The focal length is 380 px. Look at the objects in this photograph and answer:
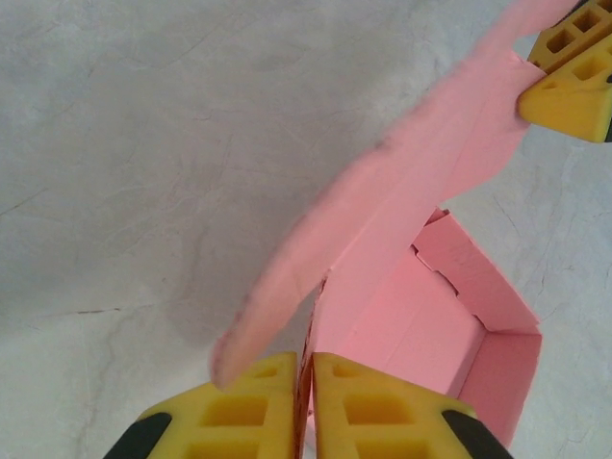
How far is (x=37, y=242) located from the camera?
168 millimetres

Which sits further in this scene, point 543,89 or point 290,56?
point 290,56

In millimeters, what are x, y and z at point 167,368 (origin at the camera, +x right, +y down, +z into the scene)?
(-66, 66, 178)

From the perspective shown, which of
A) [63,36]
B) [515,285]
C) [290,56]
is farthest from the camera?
[515,285]

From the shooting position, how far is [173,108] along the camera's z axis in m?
0.22

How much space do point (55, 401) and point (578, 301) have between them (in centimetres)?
40.8

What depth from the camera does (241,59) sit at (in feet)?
0.82

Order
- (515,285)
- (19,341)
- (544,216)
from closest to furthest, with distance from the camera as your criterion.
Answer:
(19,341)
(515,285)
(544,216)

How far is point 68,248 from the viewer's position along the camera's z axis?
173 millimetres

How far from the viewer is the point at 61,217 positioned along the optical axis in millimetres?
175

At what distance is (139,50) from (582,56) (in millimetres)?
227

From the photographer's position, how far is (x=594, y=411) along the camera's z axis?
1.031 feet

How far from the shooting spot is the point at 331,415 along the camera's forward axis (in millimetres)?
62

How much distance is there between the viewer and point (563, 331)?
32.6 cm

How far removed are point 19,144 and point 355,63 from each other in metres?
0.23

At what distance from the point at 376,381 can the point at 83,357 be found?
146 millimetres

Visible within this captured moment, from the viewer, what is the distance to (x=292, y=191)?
23.9 cm

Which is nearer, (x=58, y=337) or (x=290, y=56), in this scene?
(x=58, y=337)

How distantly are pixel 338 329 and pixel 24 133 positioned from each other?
19.3cm

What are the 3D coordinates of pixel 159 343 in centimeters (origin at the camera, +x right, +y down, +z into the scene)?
(-7.0, 5.4, 17.9)

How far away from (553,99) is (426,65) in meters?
0.20

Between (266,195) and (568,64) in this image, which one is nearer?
(568,64)

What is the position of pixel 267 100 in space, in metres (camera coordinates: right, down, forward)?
(-0.025, -0.086, 0.251)
